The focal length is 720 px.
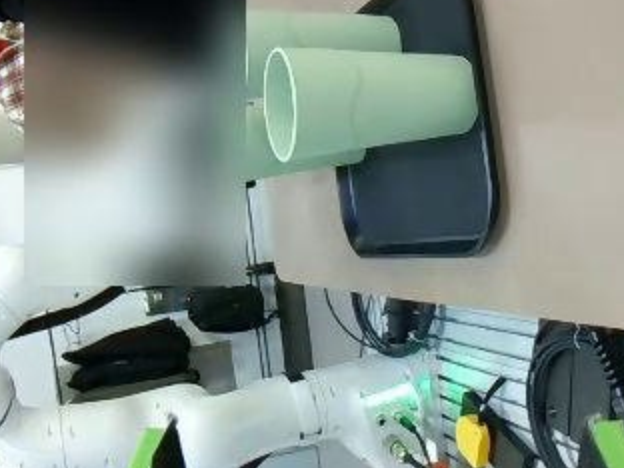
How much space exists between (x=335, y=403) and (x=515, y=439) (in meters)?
0.297

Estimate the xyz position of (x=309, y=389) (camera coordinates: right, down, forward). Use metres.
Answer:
(-0.006, 0.228, 1.054)

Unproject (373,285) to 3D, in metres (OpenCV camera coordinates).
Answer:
(0.070, 0.059, 0.829)

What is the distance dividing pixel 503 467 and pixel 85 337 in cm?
379.4

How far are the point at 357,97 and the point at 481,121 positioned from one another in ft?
0.374

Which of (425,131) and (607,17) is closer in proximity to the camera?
(607,17)

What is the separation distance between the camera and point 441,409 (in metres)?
1.011

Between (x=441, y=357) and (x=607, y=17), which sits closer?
(x=607, y=17)

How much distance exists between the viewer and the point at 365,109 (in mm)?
528

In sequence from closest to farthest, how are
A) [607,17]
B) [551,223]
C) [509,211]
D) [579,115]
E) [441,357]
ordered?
1. [607,17]
2. [579,115]
3. [551,223]
4. [509,211]
5. [441,357]

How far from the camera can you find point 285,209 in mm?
1149

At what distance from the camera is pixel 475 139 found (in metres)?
0.582

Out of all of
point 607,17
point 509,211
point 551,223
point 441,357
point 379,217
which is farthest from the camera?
point 441,357

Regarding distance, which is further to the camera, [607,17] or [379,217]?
[379,217]

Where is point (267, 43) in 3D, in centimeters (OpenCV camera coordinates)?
(-4.1, -16.9, 62.8)

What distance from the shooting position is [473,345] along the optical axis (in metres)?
0.919

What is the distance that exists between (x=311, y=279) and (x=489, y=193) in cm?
52.8

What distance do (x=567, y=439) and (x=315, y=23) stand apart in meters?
0.499

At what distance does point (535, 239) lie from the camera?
1.706 feet

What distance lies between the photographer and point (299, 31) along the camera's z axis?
0.642 metres

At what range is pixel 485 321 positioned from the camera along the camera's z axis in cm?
88.7

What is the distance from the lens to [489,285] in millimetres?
587
